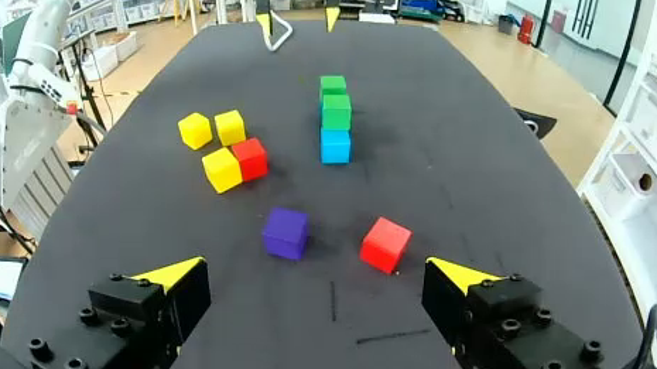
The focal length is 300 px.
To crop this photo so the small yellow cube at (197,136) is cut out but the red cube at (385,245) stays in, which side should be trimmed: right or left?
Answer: left
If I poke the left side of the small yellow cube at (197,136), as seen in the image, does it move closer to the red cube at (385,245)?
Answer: yes
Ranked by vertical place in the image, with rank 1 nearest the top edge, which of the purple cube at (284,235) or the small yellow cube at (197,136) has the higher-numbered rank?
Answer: the purple cube
